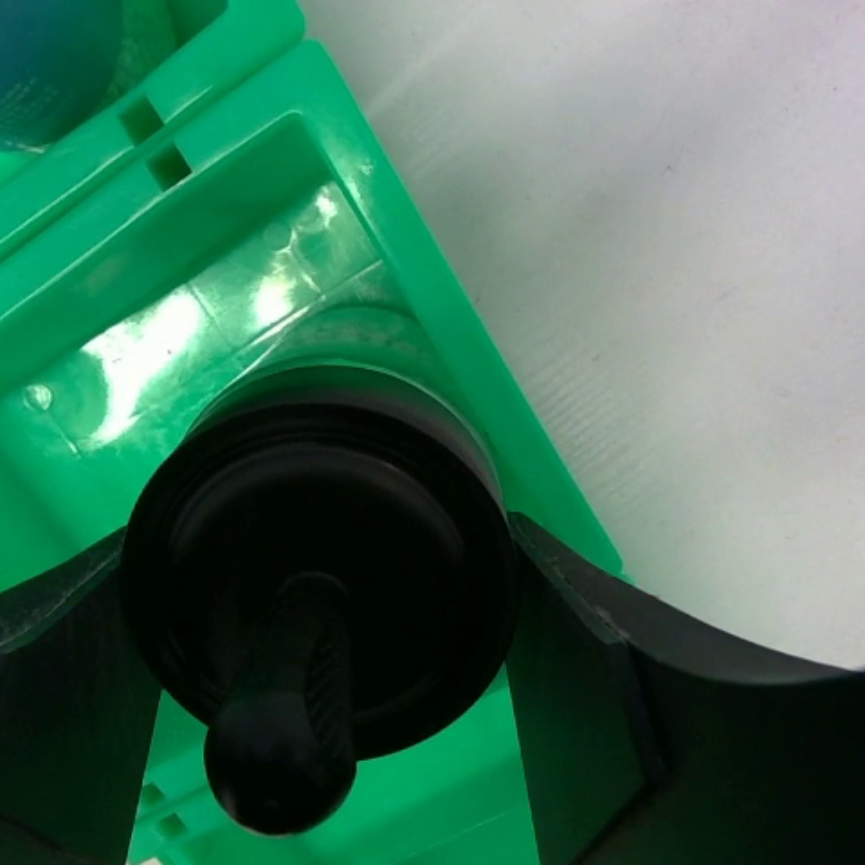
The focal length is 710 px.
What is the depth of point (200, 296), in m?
0.206
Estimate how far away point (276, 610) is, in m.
0.096
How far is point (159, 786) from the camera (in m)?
0.173
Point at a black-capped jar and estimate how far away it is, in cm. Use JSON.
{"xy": [321, 561], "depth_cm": 10.1}
